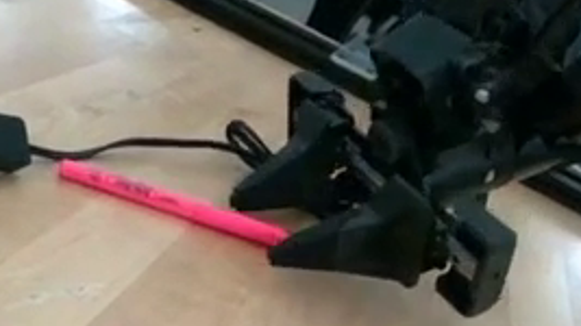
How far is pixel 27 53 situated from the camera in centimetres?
48.8

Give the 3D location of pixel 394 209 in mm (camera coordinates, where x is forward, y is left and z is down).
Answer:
(374, -53, 25)

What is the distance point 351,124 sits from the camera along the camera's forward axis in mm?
438

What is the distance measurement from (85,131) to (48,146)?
3.8 centimetres

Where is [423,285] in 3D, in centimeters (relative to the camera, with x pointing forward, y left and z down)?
(43.5, -8.0, 7.6)

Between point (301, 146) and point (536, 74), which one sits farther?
point (301, 146)

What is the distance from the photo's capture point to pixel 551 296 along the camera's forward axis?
50.6 cm

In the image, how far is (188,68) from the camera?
1.965 feet

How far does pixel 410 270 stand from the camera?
383 mm

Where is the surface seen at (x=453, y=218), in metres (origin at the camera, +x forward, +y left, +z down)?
(0.372, -0.083, 0.030)

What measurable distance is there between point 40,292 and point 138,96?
0.809ft

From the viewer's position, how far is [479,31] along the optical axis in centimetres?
42.4

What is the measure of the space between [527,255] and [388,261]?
212 millimetres

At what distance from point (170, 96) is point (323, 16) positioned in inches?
27.73

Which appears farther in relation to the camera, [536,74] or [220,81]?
[220,81]

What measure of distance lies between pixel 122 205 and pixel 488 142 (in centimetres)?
20.0

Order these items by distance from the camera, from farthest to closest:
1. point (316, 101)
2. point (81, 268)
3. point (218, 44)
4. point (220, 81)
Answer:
1. point (218, 44)
2. point (220, 81)
3. point (316, 101)
4. point (81, 268)

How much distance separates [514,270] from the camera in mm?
517

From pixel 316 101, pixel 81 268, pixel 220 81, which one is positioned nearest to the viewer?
pixel 81 268

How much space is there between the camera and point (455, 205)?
1.246ft

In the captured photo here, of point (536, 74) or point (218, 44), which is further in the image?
point (218, 44)

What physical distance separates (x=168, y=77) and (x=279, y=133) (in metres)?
0.10

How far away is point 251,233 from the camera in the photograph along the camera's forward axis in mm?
388
